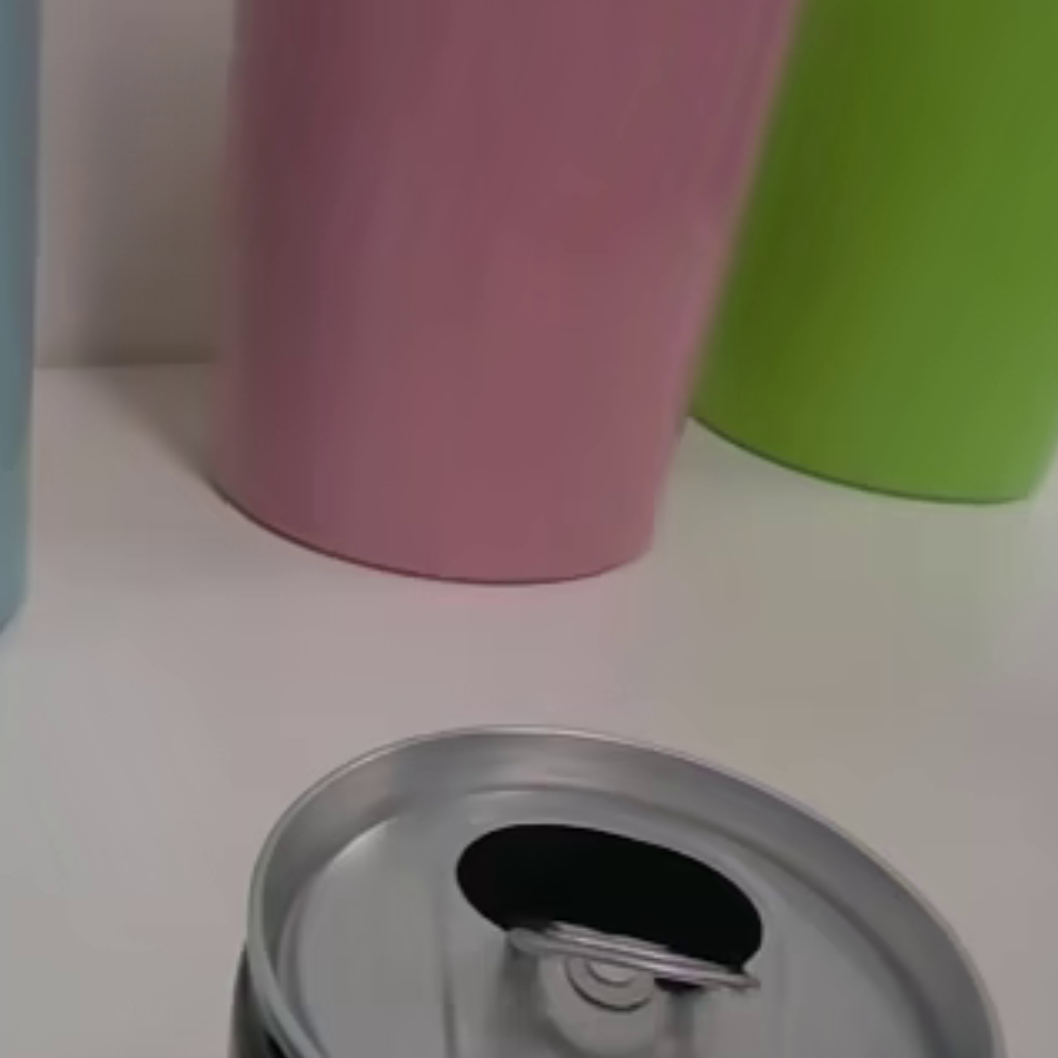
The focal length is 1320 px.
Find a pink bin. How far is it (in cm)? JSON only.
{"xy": [518, 5], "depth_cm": 30.4}
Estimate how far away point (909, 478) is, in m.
0.489
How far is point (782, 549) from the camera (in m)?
0.438
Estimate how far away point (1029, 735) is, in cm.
34.6
